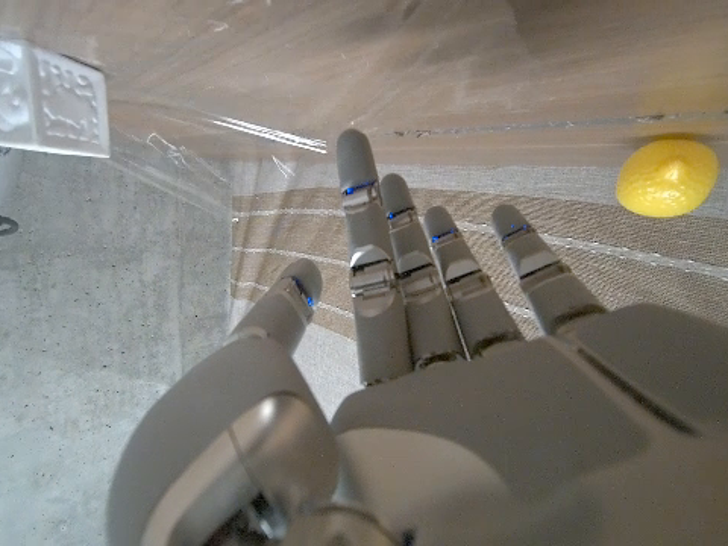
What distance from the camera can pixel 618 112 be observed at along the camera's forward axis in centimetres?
24.1

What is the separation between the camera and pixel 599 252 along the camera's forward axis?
18.86 inches

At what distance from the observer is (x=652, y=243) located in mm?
446

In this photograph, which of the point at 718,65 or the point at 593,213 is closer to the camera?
the point at 718,65

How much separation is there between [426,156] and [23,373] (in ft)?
3.671

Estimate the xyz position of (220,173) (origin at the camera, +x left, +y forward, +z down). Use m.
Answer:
(0.471, 1.073, -0.297)

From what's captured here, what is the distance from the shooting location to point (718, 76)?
17.2 cm

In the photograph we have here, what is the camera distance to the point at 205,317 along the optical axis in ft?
3.739

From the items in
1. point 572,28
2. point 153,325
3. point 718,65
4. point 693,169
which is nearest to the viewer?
point 572,28

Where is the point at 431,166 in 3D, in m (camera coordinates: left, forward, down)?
(-0.119, 0.626, -0.176)

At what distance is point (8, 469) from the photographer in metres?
0.817

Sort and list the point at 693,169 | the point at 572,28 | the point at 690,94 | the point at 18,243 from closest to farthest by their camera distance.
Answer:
1. the point at 572,28
2. the point at 690,94
3. the point at 693,169
4. the point at 18,243

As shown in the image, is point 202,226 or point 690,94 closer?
point 690,94

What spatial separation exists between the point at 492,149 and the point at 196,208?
3.063ft

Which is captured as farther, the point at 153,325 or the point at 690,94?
the point at 153,325

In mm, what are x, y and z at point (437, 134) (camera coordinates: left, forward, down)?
(-73, 354, -128)

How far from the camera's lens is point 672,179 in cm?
27.1

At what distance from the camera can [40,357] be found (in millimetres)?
831

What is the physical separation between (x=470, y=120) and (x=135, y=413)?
1.240m

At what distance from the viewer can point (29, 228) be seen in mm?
767

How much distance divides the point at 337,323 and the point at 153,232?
641 millimetres

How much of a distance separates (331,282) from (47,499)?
104.2cm

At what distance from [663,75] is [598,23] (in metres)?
0.069
